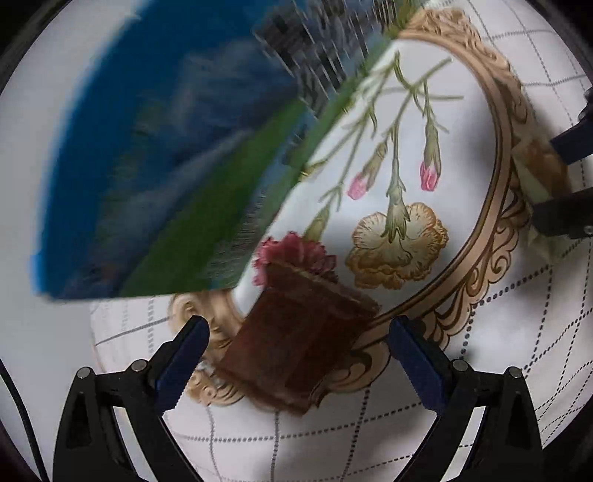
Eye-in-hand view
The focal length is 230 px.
**Question:** Which is closer: point 401,181, point 297,178?
**Answer:** Point 401,181

**Question:** Answer this for the image: point 134,243 closer to the camera than point 413,92? Yes or no?
**Answer:** Yes

**Question:** How far does the camera sit from the dark red snack packet near 297,345?
**Answer:** 12.5 cm

**Question:** Give me the direct distance from the dark red snack packet near 297,345 to point 284,229.
**Answer:** 6.9 cm

**Question:** how far away is point 284,229 from the camera in this shot
**Answer:** 13.5 cm

**Question:** Is it the case that point 225,313 is closer to the camera than point 423,98? Yes or no?
**Answer:** No

**Question:** Measure how far point 134,243 and point 225,313 are from each other.
**Answer:** 8.8 cm

